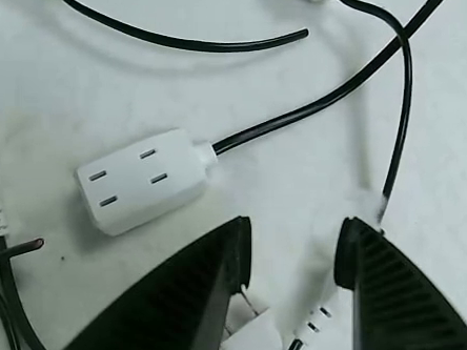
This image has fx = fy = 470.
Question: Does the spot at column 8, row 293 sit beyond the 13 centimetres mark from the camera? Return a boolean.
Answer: true

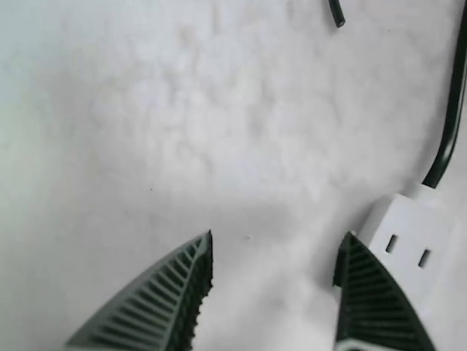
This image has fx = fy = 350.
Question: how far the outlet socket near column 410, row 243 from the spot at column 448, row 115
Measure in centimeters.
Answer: 5.4 centimetres

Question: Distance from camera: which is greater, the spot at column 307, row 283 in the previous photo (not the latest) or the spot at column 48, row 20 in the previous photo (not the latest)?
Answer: the spot at column 48, row 20 in the previous photo (not the latest)

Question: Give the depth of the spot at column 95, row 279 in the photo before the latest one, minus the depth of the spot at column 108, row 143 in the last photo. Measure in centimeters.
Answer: 3.4 centimetres

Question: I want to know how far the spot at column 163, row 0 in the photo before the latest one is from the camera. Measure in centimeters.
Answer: 24.7 centimetres

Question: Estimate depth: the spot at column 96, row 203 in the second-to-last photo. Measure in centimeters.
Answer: 19.4 centimetres

